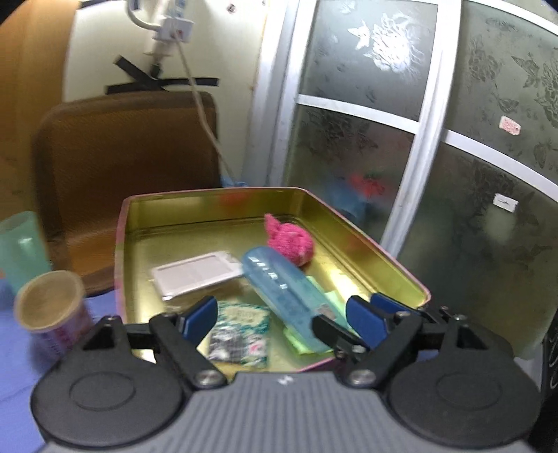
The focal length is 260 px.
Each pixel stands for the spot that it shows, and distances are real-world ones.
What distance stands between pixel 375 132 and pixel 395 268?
0.275m

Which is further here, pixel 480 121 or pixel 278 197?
pixel 278 197

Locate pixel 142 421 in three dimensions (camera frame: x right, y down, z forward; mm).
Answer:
(-31, 40, 40)

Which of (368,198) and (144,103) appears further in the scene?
(368,198)

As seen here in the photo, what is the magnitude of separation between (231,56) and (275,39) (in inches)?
4.33

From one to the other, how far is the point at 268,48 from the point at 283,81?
0.296 feet

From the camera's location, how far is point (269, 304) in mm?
279

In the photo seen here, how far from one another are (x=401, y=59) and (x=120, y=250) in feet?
1.719

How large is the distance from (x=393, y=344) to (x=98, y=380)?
8.9cm

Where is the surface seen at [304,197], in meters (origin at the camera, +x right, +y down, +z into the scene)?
(0.035, -0.076, 0.466)

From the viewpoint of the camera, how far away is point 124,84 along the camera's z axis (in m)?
0.319

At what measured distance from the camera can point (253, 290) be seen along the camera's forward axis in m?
0.319

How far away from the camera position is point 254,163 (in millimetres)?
620

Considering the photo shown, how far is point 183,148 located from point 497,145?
540mm

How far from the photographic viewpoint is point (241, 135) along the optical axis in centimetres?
58.3

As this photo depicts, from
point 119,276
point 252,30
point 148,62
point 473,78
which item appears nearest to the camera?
point 119,276

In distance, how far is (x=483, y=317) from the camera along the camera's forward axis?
1.162 feet

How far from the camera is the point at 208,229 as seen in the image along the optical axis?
416 mm

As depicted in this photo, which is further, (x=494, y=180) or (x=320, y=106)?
(x=320, y=106)

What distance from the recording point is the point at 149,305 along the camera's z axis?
262mm

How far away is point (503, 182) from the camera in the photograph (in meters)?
0.285

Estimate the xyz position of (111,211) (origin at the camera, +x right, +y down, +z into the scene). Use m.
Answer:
(-0.301, -0.048, 0.376)

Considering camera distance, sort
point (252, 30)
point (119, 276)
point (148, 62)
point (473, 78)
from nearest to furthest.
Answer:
point (119, 276) → point (473, 78) → point (148, 62) → point (252, 30)
